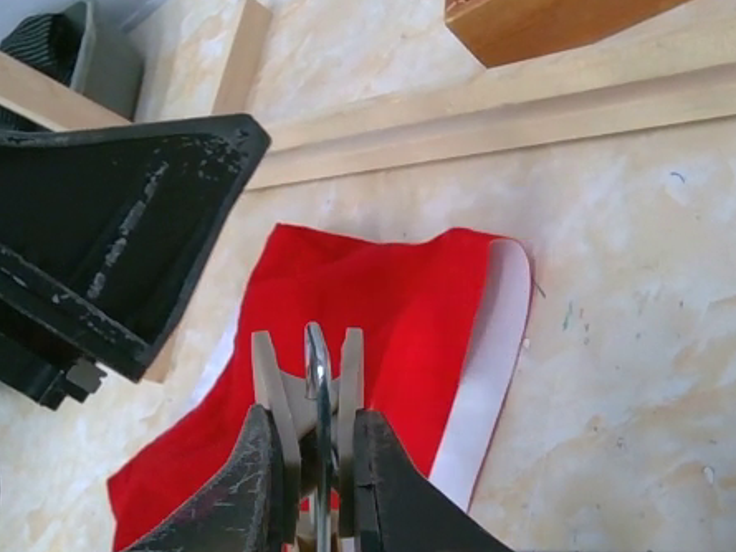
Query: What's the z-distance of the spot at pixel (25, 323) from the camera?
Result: 18.5 centimetres
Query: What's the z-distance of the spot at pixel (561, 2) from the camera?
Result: 29.5 centimetres
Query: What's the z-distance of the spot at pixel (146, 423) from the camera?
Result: 45.1 centimetres
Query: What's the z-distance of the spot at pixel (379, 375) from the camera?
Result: 32.4 centimetres
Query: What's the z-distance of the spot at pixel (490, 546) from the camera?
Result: 8.0 centimetres
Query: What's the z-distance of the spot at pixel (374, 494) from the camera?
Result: 9.6 centimetres
